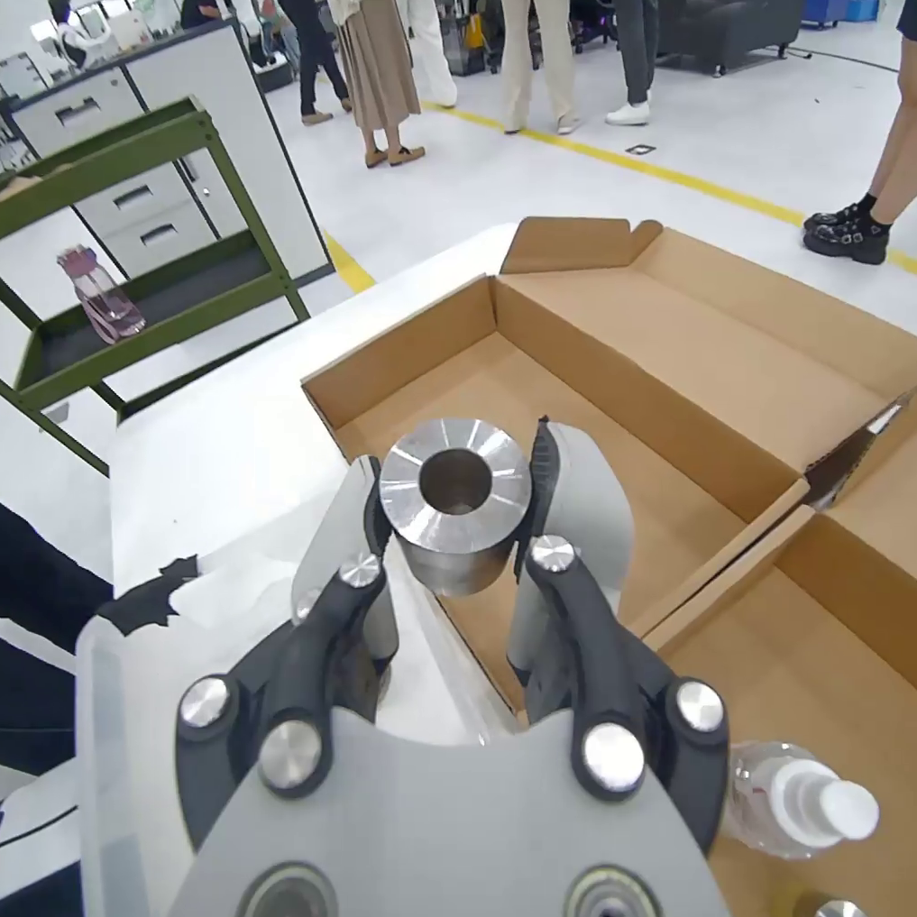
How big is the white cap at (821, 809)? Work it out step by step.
True size: about 2.9 cm
Edges: (771, 781), (868, 836)
Size in the image = sqrt((868 - 771)^2 + (836 - 781)^2) = 112 px
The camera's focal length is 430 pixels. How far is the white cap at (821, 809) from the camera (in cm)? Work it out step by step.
Distance = focal length * true size / size in the image = 430 * 2.9 / 112 = 11.1 cm
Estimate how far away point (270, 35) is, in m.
4.065
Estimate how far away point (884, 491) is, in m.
0.234
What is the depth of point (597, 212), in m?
1.699
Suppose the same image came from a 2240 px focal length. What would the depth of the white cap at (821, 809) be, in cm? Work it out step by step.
Distance = focal length * true size / size in the image = 2240 * 2.9 / 112 = 58.0 cm
